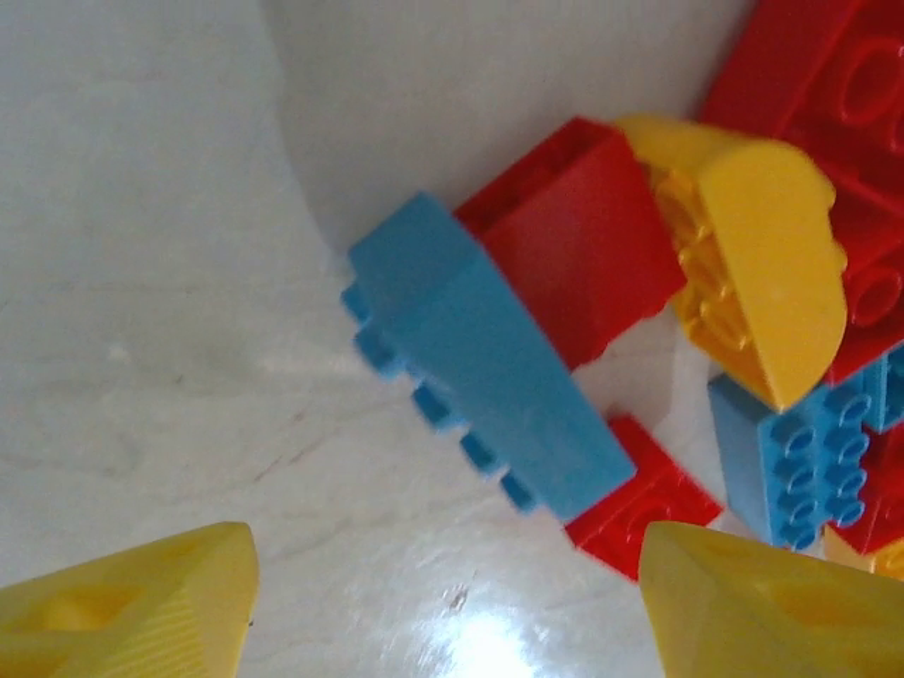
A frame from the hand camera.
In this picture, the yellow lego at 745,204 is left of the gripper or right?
right

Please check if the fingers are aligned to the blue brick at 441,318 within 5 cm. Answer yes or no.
yes

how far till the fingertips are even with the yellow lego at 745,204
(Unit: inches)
0.8 in

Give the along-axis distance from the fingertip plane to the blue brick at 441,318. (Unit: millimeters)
6 mm

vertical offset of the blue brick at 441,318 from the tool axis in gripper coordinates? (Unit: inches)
1.6 in up

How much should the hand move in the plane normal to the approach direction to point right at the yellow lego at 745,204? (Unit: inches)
1.8 in right, 2.1 in up

